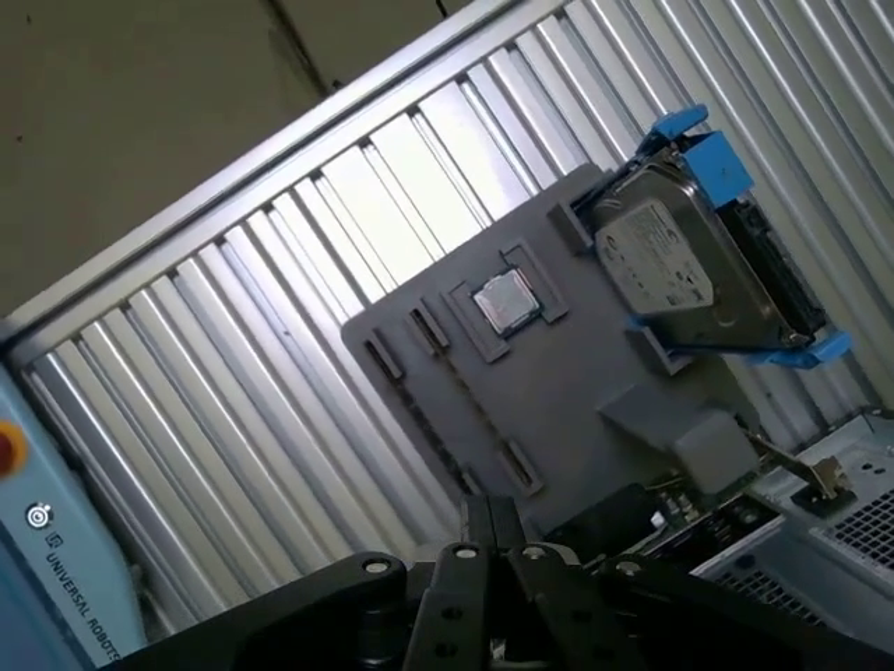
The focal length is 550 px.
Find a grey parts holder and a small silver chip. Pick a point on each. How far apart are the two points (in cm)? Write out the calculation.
Grey parts holder: pixel (497, 352), depth ~ 35.9 cm
Small silver chip: pixel (507, 301), depth ~ 35.7 cm
Offset across the image ~ 3.4 cm
Depth offset = 35.9 - 35.7 = 0.2 cm
Total distance = sqrt(offset across the image**2 + depth offset**2) = sqrt(3.4**2 + 0.2**2) = 3.4 cm
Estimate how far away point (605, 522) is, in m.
0.323
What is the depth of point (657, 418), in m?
0.292
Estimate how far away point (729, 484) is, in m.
0.235
